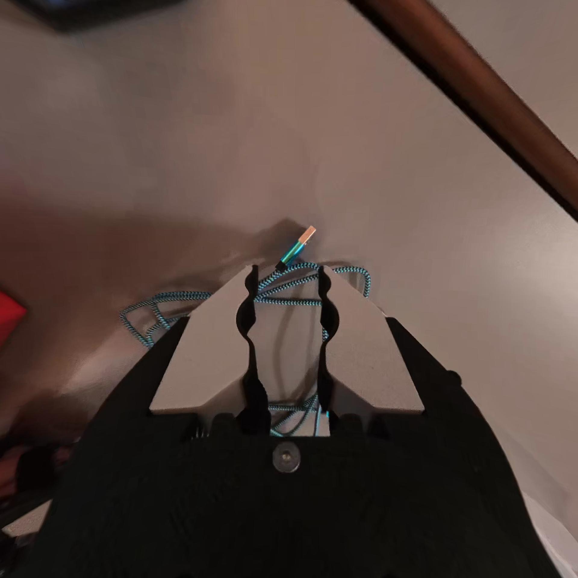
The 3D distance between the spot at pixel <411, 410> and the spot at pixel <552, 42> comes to 8 inches.
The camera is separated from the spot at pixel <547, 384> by 8 inches.
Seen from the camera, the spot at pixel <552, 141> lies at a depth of 5 inches.
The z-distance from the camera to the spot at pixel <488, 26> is 5 inches.
